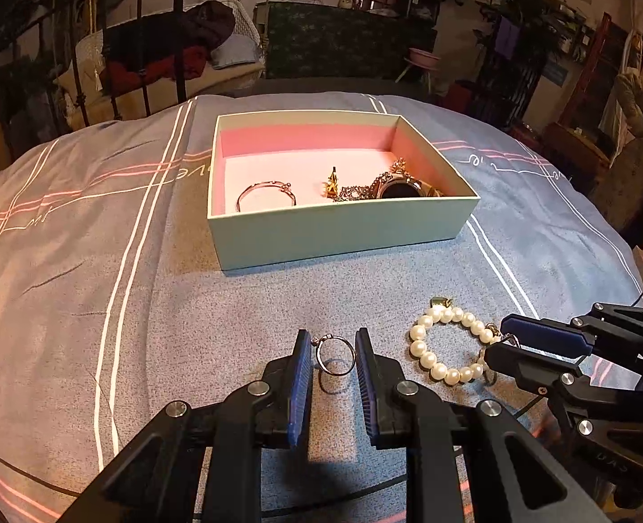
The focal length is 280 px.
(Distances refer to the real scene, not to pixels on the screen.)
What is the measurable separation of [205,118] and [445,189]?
1.088 ft

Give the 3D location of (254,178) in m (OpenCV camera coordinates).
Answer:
(-0.064, -0.078, 0.248)

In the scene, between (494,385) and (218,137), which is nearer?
(494,385)

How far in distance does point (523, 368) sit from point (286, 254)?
0.16 meters

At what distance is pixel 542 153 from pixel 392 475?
2451 mm

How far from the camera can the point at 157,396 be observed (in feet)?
0.40

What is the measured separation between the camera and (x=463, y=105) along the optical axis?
161.7 cm

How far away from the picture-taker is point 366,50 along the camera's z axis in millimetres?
2087

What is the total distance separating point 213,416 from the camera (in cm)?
7.0

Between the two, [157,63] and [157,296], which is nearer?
[157,296]

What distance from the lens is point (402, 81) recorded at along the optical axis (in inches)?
95.80

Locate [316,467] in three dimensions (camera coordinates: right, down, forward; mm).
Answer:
(-4, 101, 107)

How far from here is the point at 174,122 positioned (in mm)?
329

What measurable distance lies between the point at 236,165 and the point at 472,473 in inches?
11.44

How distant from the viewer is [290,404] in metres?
0.07

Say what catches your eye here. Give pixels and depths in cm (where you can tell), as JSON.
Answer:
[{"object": "thin silver ring", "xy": [335, 355]}, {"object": "pearl bracelet", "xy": [442, 343]}, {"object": "gold charm", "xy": [332, 183], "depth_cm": 24.6}, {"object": "watch", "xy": [399, 186], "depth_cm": 21.1}, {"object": "blue-grey striped bedspread", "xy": [110, 301], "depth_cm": 16.0}, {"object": "open pale green box", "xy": [334, 233], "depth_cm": 18.3}]

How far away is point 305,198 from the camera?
238mm

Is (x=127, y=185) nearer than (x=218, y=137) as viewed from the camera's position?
No
